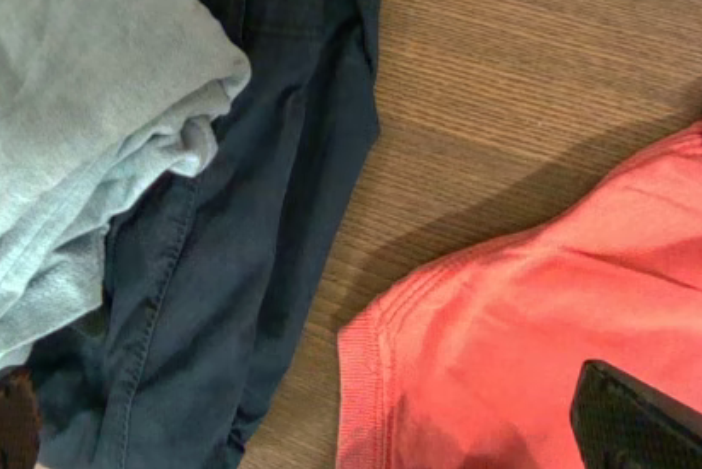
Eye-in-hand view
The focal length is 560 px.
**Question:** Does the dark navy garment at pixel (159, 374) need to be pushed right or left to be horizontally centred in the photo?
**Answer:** right

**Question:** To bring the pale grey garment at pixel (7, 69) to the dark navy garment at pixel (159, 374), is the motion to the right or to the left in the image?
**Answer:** right

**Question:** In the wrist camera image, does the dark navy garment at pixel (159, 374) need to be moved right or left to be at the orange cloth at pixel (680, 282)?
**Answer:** right

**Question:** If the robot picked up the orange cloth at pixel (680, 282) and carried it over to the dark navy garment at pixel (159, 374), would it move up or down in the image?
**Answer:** down

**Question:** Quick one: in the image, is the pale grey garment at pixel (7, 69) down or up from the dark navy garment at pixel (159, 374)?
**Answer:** up

